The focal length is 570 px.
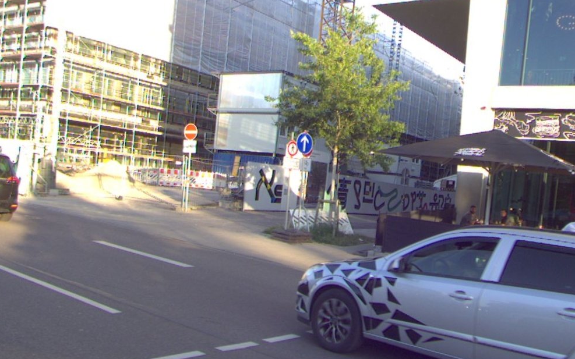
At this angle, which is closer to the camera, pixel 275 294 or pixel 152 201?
pixel 275 294

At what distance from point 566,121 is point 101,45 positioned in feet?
126

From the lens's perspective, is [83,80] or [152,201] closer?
[152,201]

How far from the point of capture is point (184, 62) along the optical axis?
50854 mm

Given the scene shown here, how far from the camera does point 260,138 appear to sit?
137 ft

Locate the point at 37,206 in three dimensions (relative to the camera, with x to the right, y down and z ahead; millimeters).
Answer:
(-8381, 913, 20377)

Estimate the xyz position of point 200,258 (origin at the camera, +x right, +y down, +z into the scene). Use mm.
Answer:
(-1756, 1578, 12003)

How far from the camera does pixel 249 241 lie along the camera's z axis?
626 inches

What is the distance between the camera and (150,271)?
9.63 metres

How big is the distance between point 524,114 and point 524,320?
592 inches

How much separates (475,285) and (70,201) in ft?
69.2

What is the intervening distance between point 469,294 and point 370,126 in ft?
39.3

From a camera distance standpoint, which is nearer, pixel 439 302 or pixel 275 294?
pixel 439 302

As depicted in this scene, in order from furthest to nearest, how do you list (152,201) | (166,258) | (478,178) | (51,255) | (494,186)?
(152,201)
(478,178)
(494,186)
(166,258)
(51,255)

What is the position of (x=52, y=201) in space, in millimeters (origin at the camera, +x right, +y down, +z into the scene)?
(-8835, 823, 22785)

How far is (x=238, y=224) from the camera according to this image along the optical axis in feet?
64.1

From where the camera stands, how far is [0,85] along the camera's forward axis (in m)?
45.2

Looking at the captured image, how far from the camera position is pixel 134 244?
13.2 metres

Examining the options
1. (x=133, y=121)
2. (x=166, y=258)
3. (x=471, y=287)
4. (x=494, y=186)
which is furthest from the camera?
(x=133, y=121)

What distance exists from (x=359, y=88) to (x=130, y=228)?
8217 mm

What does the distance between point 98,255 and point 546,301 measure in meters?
8.37

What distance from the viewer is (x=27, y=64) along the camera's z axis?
46.1m

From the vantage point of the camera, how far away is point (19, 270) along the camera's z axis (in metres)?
8.33
